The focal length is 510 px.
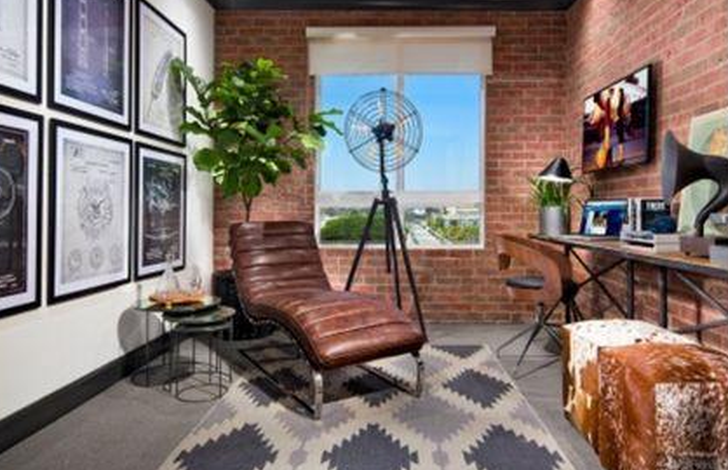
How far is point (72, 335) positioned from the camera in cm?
248

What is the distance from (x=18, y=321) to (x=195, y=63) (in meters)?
2.37

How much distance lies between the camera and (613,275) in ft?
11.1

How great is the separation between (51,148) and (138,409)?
1.29 meters

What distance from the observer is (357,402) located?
8.37 feet

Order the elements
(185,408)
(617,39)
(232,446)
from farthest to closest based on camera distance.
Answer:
(617,39), (185,408), (232,446)

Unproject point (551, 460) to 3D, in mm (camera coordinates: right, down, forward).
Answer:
(716, 855, 1993)

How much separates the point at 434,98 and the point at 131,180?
8.29 feet

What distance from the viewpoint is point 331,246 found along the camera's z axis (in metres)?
4.34

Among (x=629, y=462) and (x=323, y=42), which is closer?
(x=629, y=462)

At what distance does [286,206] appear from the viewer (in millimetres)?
4301

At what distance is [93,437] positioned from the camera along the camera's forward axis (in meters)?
2.21

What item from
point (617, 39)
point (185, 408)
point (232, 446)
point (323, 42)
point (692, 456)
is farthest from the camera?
point (323, 42)

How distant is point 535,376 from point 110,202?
2.54 metres

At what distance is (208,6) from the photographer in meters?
3.99

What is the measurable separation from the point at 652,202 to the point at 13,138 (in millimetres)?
3033

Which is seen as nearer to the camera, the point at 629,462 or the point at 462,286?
the point at 629,462

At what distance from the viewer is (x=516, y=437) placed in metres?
2.18

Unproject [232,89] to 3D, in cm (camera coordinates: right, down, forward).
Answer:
(-91, -101, 347)

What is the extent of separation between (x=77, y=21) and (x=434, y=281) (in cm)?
309

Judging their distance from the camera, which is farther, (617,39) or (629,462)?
(617,39)

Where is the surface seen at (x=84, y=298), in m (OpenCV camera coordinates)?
(-1.39, 0.31, 2.57)

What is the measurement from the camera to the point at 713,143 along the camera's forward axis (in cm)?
231
